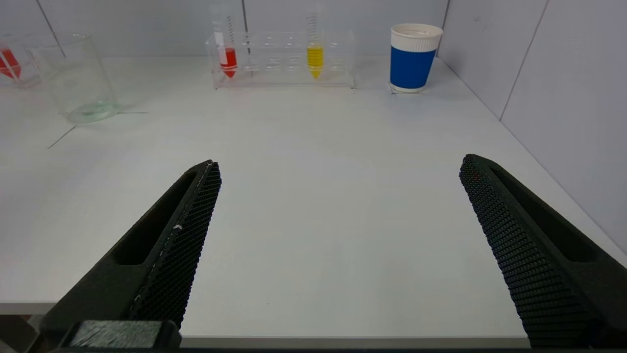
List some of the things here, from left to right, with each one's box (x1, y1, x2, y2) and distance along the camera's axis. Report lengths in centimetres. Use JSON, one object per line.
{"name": "clear glass beaker", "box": [24, 32, 119, 124], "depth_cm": 40.0}
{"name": "clear test tube rack", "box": [206, 31, 355, 89], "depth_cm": 61.6}
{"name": "tube with red liquid", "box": [211, 1, 237, 78], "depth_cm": 48.6}
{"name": "tube with yellow liquid", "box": [307, 4, 324, 79], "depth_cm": 50.9}
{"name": "blue paper cup", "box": [390, 24, 443, 93], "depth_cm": 46.6}

